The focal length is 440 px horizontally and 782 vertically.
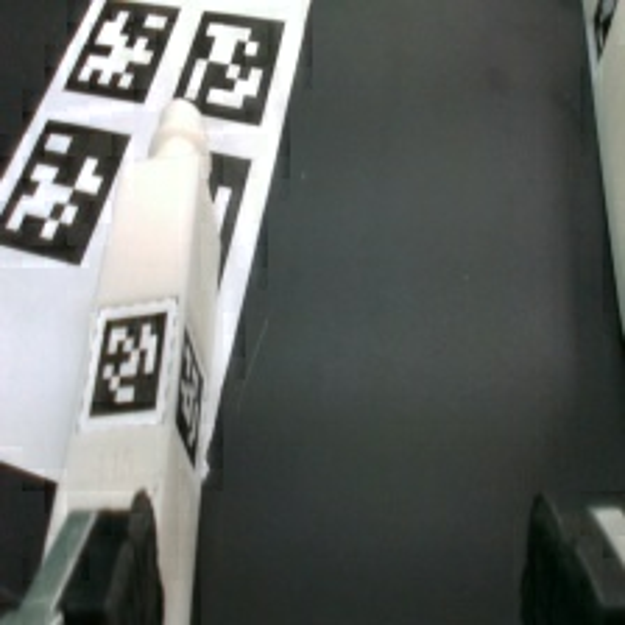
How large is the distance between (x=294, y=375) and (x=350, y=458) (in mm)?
28

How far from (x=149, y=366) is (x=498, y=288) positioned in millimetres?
126

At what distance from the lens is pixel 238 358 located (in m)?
0.167

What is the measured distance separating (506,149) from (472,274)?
0.144ft

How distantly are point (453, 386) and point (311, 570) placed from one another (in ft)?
0.203

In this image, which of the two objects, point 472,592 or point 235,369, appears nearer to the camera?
point 472,592

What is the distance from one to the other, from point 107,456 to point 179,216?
5.1 centimetres

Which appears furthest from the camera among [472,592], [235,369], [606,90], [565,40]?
[565,40]

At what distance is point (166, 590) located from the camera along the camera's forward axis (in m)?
0.116

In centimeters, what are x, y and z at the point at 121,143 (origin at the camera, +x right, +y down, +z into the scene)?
(-9.4, -4.4, 21.3)

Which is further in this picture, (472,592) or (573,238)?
(573,238)

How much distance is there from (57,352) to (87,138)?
0.072 metres

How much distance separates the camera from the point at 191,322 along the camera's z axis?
0.145 m

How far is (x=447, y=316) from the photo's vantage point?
167 mm

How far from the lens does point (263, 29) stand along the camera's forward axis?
23.6 cm

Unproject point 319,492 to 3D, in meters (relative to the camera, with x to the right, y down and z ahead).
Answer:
(0.001, 0.035, 0.147)

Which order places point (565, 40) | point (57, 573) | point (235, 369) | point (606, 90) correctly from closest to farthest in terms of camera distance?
point (57, 573) → point (235, 369) → point (606, 90) → point (565, 40)

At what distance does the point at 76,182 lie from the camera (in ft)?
0.678

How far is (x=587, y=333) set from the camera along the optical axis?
16.0 centimetres

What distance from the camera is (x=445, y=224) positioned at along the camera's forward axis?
18.2 centimetres

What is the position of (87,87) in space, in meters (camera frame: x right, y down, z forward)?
(-0.119, -0.064, 0.230)

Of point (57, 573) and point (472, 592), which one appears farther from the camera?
point (472, 592)

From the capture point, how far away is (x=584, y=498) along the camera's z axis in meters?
0.140
